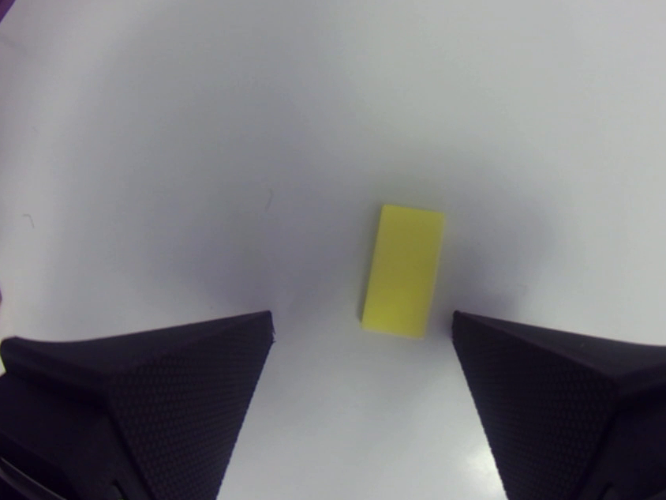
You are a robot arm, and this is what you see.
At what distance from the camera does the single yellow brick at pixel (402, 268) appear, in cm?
11.6cm

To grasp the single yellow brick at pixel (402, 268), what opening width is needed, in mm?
22mm

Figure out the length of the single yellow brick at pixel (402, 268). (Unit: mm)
42mm

